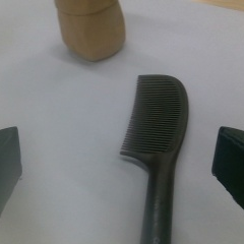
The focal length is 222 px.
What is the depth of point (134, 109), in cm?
21.8
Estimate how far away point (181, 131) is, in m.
0.192
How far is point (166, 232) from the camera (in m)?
0.144
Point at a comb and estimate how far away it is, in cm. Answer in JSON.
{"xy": [159, 117], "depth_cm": 20.5}
